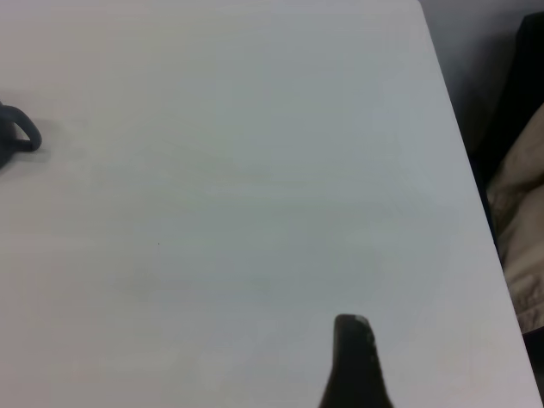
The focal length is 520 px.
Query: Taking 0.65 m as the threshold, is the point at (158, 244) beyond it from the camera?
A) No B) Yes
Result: A) No
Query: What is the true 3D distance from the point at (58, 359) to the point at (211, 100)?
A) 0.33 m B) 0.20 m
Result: A) 0.33 m
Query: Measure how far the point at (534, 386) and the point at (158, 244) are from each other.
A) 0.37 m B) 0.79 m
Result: A) 0.37 m
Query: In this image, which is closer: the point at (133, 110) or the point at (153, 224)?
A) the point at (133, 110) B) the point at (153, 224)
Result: B) the point at (153, 224)
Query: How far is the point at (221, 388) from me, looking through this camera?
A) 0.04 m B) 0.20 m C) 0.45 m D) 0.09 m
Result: C) 0.45 m
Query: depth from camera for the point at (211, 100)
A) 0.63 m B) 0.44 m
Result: A) 0.63 m
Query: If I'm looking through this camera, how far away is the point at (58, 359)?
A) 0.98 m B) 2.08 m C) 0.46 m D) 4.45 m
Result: C) 0.46 m
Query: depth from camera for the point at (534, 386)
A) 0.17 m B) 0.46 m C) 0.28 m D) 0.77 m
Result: B) 0.46 m
